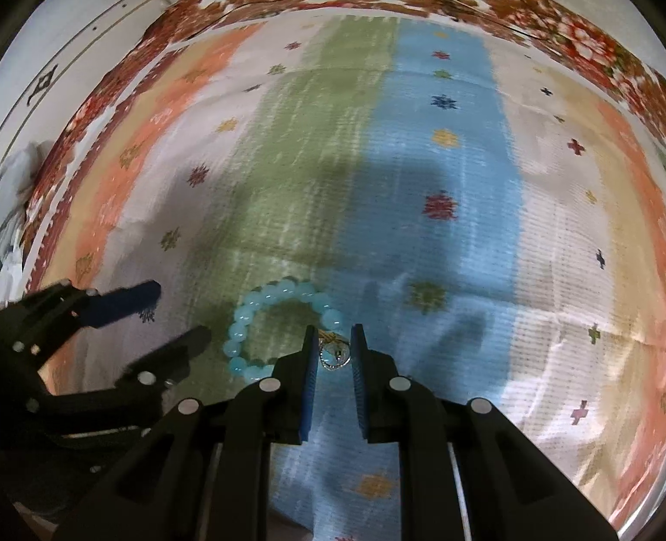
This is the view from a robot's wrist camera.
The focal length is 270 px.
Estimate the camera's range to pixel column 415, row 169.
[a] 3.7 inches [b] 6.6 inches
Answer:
b
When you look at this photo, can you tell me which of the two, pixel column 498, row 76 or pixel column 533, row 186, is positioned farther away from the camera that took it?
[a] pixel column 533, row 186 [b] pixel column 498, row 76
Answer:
b
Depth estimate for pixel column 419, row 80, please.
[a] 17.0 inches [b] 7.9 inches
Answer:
b
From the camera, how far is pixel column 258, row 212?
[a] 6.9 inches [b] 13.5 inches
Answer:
a
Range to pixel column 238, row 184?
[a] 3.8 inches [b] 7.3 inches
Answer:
b
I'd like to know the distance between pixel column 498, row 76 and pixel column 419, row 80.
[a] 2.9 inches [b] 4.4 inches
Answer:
b
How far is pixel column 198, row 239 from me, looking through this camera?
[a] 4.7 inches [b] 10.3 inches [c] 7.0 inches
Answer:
c
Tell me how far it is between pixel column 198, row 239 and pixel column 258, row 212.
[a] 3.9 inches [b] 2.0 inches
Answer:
b
